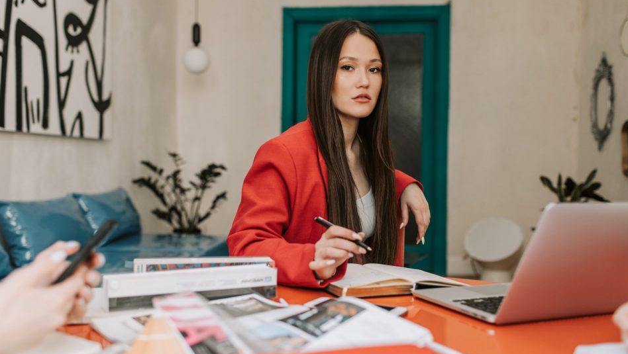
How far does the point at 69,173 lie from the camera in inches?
122

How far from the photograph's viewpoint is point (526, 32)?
4.53 meters

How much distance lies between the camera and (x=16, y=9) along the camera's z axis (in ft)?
8.34

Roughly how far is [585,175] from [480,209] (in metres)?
0.83

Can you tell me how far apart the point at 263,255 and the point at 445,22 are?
385cm

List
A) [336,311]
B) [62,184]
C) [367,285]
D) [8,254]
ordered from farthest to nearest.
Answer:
[62,184] → [8,254] → [367,285] → [336,311]

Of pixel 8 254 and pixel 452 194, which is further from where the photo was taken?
pixel 452 194

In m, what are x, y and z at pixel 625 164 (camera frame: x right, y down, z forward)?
(1.92, -0.08, 3.43)

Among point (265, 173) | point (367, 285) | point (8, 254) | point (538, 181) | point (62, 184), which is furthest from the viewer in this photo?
point (538, 181)

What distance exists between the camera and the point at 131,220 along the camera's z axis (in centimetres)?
347

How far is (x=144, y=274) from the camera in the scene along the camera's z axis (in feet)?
2.87

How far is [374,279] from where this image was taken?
1.11 m

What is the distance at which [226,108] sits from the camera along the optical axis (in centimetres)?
480

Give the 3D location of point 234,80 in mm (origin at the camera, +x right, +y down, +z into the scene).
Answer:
(-698, -845, 4796)

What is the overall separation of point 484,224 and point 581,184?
0.98m

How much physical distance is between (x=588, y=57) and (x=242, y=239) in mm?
3901

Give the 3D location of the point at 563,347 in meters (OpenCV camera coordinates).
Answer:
(0.36, 0.24, 0.79)

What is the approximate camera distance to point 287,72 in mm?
4724

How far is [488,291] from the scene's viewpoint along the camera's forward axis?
3.67 feet

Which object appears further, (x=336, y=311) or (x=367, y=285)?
(x=367, y=285)

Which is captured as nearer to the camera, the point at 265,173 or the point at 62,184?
the point at 265,173

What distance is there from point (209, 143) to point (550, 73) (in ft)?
9.55

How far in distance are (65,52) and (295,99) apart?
7.06 ft
